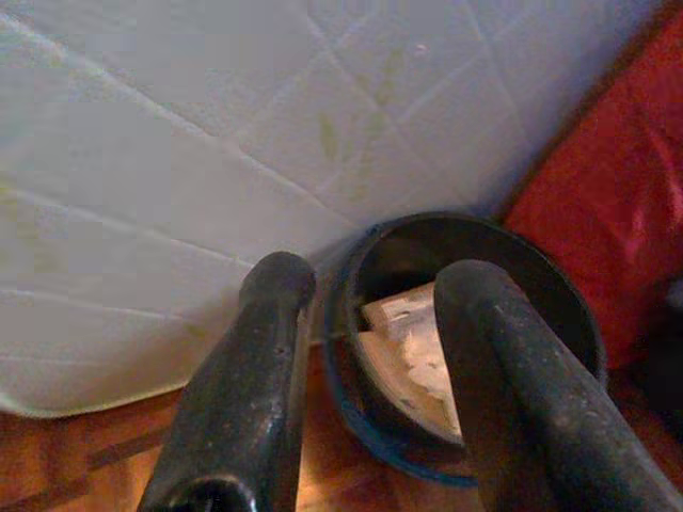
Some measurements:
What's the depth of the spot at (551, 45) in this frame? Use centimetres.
About 31.8 cm.
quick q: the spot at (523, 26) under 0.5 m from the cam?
Yes.
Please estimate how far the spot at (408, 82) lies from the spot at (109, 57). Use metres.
Around 0.176 m, point to point.
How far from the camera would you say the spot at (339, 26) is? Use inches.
9.3 in or so.
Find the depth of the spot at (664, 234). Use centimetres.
The camera is 39.3 cm from the spot at (664, 234).
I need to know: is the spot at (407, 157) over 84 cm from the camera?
No.
